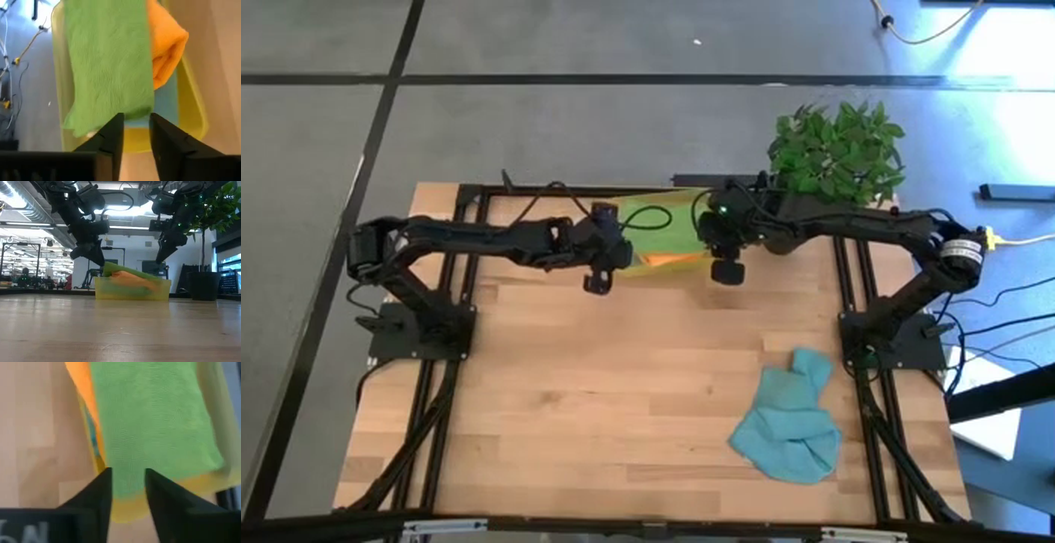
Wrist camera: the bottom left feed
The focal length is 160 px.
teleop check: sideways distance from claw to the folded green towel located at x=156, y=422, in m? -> 0.037 meters to the right.
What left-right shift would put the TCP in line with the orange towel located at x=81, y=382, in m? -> 0.039 meters to the left.
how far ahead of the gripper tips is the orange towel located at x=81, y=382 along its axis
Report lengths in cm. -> 8.0 centimeters.
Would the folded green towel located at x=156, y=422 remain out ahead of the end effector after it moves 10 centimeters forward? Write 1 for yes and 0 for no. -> 0
